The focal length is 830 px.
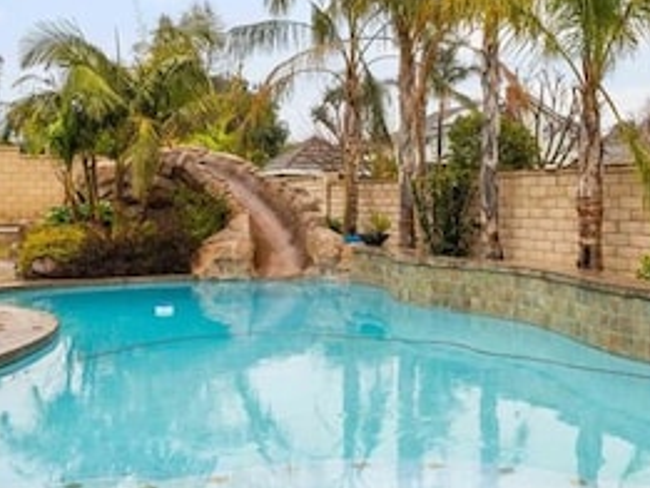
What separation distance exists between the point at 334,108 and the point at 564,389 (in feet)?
79.8

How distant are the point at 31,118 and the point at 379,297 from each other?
27.7 ft

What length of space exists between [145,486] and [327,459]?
4.50 ft

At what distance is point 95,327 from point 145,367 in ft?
10.3

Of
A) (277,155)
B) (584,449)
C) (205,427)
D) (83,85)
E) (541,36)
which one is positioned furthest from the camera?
(277,155)

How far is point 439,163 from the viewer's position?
55.4ft

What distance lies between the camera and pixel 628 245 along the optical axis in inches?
470

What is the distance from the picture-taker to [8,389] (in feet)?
28.4

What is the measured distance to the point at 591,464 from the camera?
20.1ft

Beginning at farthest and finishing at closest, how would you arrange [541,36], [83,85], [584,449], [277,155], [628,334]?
[277,155] > [83,85] > [541,36] > [628,334] > [584,449]

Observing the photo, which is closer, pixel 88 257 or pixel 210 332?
pixel 210 332

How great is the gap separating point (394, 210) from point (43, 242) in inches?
306

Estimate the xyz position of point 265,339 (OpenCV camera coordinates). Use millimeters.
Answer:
(-794, 1314, 11804)

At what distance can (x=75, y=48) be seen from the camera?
17.6 meters

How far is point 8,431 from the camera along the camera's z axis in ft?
24.0

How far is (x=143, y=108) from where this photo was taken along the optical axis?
1781 centimetres

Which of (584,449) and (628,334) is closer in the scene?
(584,449)

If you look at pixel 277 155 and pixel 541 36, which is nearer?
pixel 541 36

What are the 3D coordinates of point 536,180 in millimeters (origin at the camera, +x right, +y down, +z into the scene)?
(3714, -1118, 14230)

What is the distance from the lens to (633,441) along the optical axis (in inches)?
259

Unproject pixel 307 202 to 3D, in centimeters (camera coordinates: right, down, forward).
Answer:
(-37, -102, 2034)

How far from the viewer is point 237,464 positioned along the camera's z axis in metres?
6.53

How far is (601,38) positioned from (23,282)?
11448 mm
